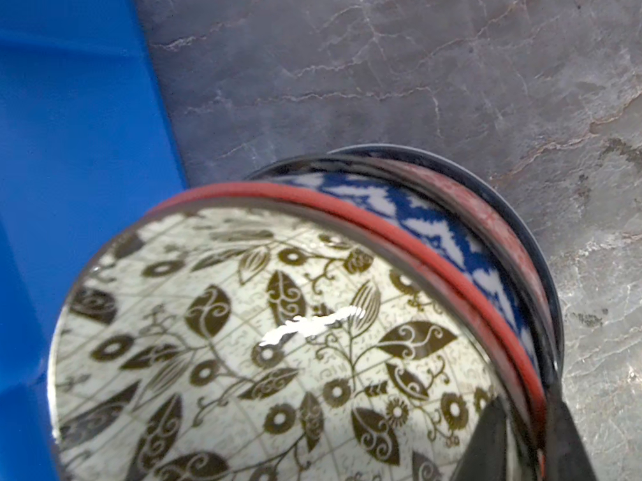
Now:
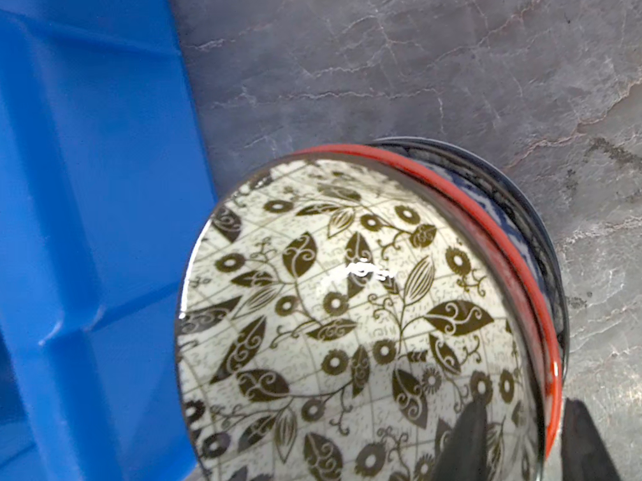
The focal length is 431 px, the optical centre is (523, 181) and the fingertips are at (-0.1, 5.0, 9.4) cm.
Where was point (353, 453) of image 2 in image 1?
out of view
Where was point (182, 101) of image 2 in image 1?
[149, 108]
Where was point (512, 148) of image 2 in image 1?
[518, 152]
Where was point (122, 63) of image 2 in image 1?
[73, 68]
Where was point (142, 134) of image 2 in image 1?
[96, 149]
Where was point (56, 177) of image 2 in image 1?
out of view
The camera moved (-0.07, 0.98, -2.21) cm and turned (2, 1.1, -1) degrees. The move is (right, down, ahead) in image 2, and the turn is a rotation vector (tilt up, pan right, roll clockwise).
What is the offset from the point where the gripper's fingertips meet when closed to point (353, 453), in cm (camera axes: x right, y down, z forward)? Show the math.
Same point in image 1: out of view, so can't triangulate
Depth: about 14.9 cm
Right of the camera: about -5.9 cm
Down from the camera: about 8.9 cm
From the fingertips = (right, down, depth) - fingertips = (-5.9, 8.9, 14.9) - (-0.1, 5.0, 9.4) = (-5.8, 3.9, 5.5) cm
Would closing now pinch that exact spot? no
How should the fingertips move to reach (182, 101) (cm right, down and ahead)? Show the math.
Same point in image 1: (149, 108)
Lens distortion: small
Corrected for the turn = (149, 108) rotated by (-2, -1.1, 1) degrees = (138, 116)
Parallax in x = 138 - 182 = -44 px
Pixels from centre = 138 - 523 = -385 px
Depth = (focal length * move right - pixels from centre * move ahead) / parallax = (431 * (-0.07) - (-385) * (-2.21)) / (-44) = (-30.17 - 850.85) / (-44) = -881.02 / (-44) = 20.0 cm
Right of the camera: about -15.9 cm
Down from the camera: about -3.5 cm
From the fingertips = (right, down, depth) - fingertips = (-15.9, -3.5, 20.0) - (-0.1, 5.0, 9.4) = (-15.8, -8.5, 10.6) cm
Would closing now pinch that exact spot? no
